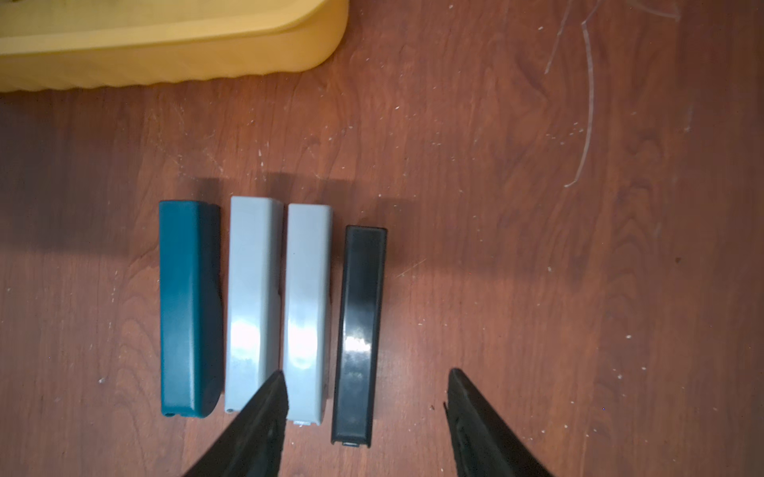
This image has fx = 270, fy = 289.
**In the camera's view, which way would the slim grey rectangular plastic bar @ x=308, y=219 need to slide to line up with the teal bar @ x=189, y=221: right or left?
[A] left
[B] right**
A

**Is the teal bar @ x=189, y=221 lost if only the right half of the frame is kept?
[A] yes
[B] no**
A

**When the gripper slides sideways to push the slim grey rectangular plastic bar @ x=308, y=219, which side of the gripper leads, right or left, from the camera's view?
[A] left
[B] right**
A

